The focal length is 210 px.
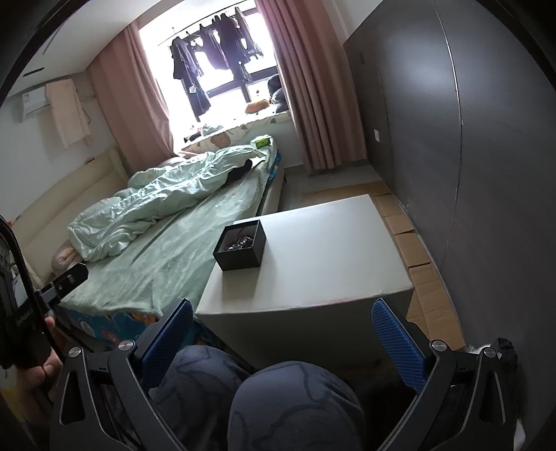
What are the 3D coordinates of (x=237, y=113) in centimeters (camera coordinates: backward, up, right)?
(-234.3, 160.2, -55.4)

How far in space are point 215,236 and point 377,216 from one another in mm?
483

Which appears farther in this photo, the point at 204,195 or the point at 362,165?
the point at 362,165

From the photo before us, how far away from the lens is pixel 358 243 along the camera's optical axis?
1.477 ft

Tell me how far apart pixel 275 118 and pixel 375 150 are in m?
0.919

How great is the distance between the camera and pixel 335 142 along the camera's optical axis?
66.30 inches

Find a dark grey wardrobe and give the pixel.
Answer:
[469,156]

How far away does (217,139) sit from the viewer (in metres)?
1.882

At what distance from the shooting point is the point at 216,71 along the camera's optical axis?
6.805 feet

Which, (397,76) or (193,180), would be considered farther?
(193,180)

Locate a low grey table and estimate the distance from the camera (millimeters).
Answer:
(323, 264), 436 millimeters

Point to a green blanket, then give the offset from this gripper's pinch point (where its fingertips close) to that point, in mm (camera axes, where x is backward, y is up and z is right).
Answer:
(167, 243), offset (-598, 22, -428)

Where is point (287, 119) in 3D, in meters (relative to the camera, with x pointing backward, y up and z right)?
(-1.713, 1.083, 0.063)

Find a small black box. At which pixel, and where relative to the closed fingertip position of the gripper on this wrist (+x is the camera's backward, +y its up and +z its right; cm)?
[240, 246], offset (-37.2, 1.9, -9.5)

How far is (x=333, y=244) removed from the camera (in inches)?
18.71

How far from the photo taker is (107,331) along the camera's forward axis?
618mm

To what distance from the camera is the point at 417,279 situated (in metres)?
0.776

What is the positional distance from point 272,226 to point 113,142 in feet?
8.621

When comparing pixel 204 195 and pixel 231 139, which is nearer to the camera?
pixel 204 195

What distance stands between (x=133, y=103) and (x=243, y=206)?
2.001m

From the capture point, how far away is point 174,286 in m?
0.516
